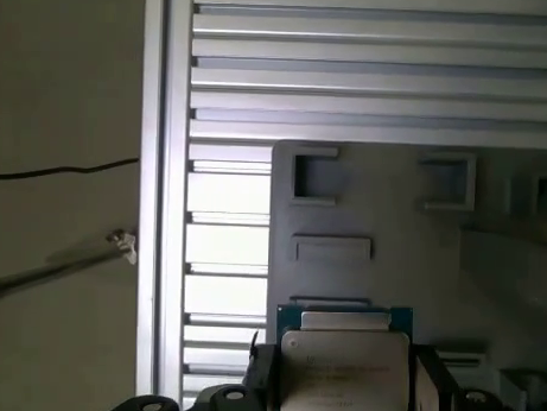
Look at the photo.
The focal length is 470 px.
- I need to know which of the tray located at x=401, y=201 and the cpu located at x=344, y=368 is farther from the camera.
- The tray
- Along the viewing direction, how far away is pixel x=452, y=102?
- 34.6 centimetres
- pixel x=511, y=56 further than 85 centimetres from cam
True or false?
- False
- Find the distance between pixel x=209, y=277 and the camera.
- 36.6 centimetres
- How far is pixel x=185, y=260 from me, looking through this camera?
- 36.8 centimetres
